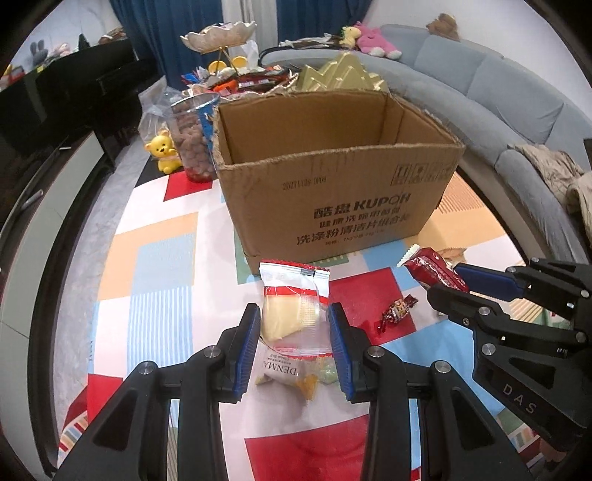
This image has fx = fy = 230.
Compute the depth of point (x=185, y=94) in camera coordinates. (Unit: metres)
roughly 0.409 m
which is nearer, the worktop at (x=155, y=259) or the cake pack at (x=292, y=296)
the cake pack
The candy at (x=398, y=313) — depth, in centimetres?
roughly 21.3 cm
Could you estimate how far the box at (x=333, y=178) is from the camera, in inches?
roughly 6.4 in
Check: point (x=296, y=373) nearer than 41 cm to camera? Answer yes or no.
yes
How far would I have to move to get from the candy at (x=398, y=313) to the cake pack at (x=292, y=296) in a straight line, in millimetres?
roughly 149 mm
